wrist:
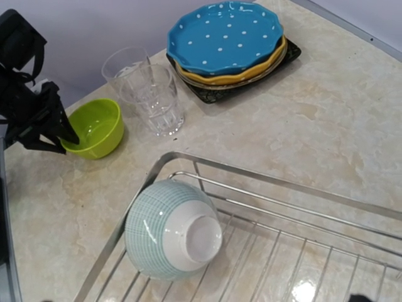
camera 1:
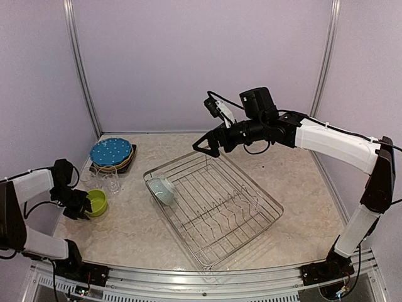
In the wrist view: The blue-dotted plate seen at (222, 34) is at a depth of 54.3 cm.
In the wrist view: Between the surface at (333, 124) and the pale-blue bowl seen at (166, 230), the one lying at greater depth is the surface at (333, 124).
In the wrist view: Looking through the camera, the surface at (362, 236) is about 33.9 cm away.
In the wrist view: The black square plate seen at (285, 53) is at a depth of 50.3 cm.
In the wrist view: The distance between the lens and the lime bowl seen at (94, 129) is 56.0 cm.
